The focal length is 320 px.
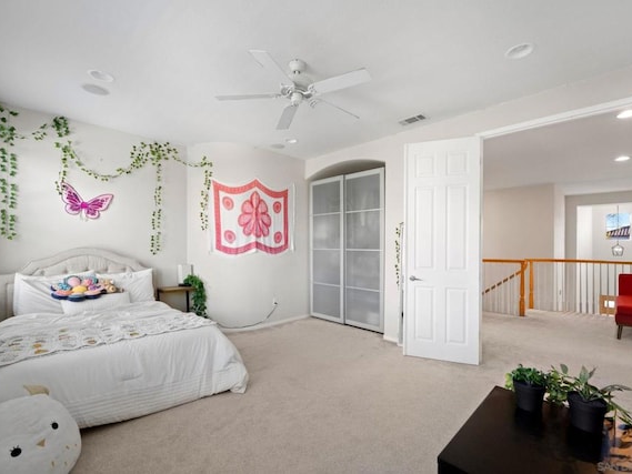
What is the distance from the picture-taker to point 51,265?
11.8 ft

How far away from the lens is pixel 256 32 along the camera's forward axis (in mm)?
2150

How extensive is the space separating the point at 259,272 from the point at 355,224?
1.65m

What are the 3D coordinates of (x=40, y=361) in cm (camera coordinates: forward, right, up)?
(211, -177, -80)

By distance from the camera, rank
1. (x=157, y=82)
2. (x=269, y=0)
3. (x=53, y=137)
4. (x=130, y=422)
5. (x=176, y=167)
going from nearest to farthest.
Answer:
(x=269, y=0), (x=130, y=422), (x=157, y=82), (x=53, y=137), (x=176, y=167)

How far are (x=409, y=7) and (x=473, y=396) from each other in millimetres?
2857

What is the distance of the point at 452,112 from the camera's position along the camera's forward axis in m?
3.38

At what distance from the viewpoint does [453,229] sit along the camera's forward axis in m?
3.38

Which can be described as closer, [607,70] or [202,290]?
[607,70]

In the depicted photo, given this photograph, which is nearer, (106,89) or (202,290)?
(106,89)

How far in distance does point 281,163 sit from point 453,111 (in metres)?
2.69

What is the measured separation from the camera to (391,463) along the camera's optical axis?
5.94 feet

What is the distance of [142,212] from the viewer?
434cm

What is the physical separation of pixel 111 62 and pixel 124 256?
94.2 inches

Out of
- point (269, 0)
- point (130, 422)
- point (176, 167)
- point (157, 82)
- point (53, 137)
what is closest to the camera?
point (269, 0)

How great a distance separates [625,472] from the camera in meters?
1.05

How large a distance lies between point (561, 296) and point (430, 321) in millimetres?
5243

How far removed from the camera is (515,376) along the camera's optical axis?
1.51 metres

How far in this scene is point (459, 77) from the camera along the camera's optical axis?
2671mm

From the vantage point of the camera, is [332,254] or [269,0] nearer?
[269,0]

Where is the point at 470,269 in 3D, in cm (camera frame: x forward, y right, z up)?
(327, 161, -34)

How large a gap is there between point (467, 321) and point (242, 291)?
3.00 metres

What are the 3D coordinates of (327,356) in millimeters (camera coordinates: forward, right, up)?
(3548, 129, -1335)
